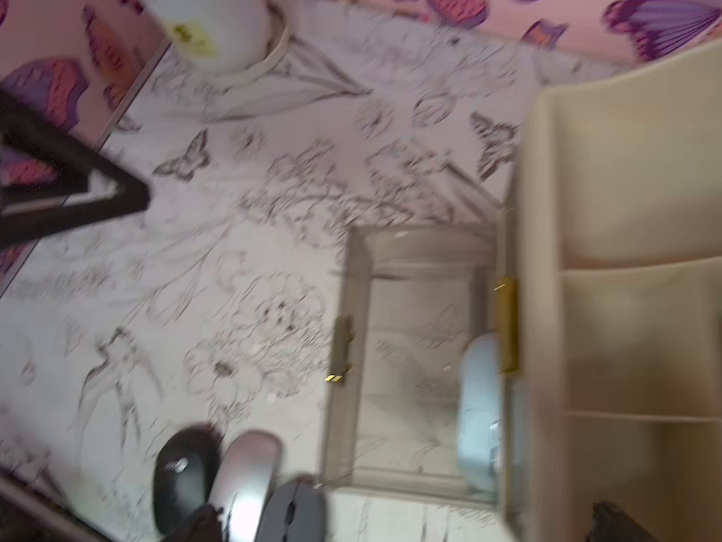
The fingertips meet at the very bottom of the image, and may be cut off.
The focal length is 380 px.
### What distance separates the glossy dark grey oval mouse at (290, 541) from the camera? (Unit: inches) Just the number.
13.6

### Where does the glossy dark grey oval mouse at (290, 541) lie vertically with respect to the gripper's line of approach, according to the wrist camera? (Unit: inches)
9.5 down

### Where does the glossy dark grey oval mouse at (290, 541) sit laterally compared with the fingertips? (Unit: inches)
4.1 left

